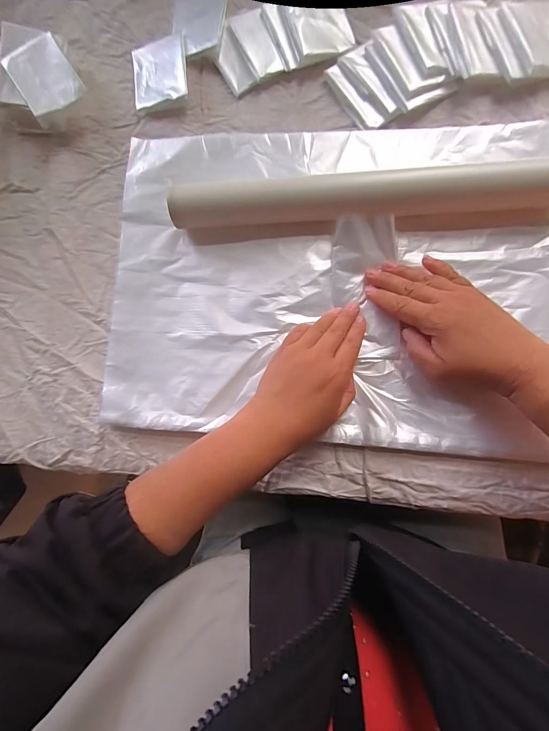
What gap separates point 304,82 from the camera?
1.199 feet

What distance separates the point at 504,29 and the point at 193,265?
382mm

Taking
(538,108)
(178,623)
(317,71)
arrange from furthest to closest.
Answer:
(317,71)
(538,108)
(178,623)

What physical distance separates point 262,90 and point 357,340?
0.309 metres

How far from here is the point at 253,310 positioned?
0.332 m

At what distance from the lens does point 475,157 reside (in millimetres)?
319

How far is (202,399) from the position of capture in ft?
1.076

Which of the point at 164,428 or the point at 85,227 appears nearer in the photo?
the point at 164,428

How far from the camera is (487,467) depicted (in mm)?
301

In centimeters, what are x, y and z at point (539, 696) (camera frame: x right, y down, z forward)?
(9.5, 11.9, 11.9)

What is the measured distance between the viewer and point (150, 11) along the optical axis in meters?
0.400

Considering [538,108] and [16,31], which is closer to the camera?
[538,108]

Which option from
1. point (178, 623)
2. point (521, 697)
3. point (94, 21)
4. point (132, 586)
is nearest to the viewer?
point (521, 697)

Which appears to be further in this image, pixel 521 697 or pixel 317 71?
pixel 317 71

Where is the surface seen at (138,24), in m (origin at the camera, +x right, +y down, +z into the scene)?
(-0.163, -0.410, 0.400)

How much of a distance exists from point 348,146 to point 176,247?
0.667 feet

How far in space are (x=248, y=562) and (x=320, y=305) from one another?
22.7 cm

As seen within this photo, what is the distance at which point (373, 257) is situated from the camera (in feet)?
1.047

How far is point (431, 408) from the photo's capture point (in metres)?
0.302

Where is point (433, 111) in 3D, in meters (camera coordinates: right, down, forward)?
(0.164, -0.263, 0.344)

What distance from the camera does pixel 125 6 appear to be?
0.403m

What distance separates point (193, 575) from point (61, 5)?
64.2cm

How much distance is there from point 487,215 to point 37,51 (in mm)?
501
